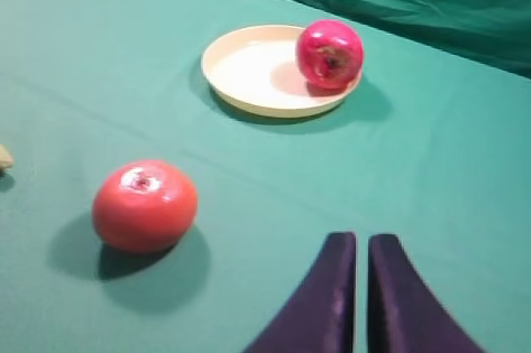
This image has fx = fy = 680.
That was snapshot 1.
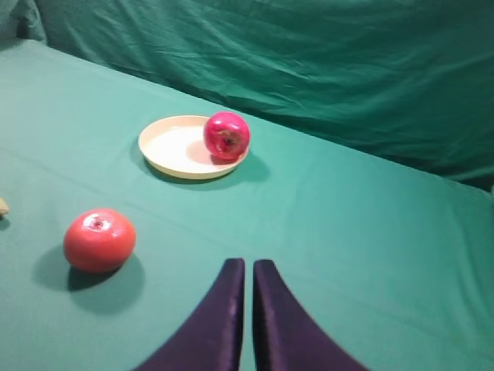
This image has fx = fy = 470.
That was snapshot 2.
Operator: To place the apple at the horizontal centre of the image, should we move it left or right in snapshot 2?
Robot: right
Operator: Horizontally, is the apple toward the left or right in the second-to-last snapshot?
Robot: left
